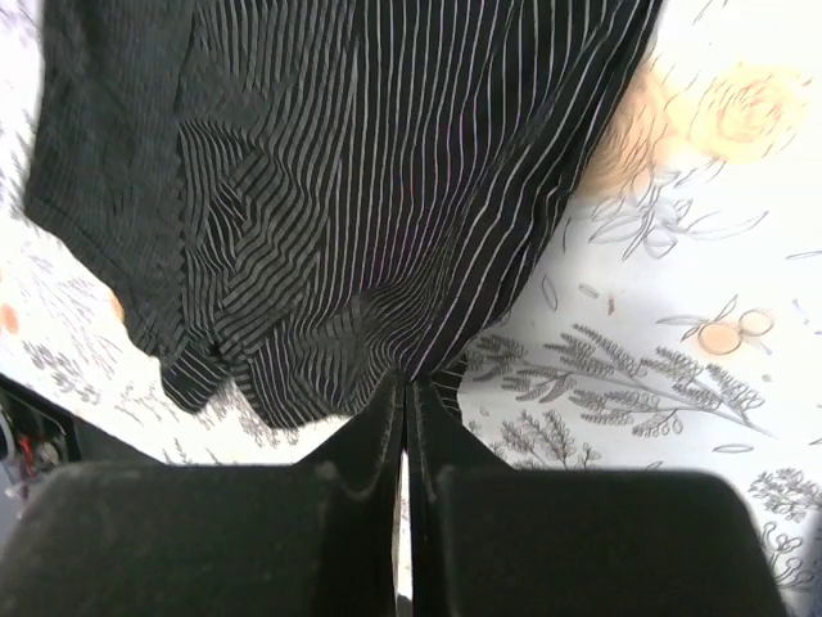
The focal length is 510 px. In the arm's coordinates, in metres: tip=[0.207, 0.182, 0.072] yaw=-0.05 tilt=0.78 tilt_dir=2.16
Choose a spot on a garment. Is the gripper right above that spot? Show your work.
Garment: pixel (312, 189)
Spot straight below the gripper: (456, 346)
Offset right in the picture ≈ -0.077 m
Offset up in the picture ≈ 0.052 m
Picture right, in the arm's axes = (cos(yaw), sin(yaw)) = (cos(-0.05), sin(-0.05)) = (0.999, -0.050)
Picture up, in the arm's axes = (-sin(yaw), cos(yaw)) = (0.050, 0.999)
Move = offset right * picture right + offset up * picture up = -0.077 * (0.999, -0.050) + 0.052 * (0.050, 0.999) = (-0.074, 0.056) m
New position = tip + move = (0.207, 0.182) + (-0.074, 0.056) = (0.133, 0.238) m
Distance to move = sqrt((-0.074)^2 + 0.056^2) = 0.093 m
Lined up (within 0.02 m)? 0.093 >= 0.02, so no
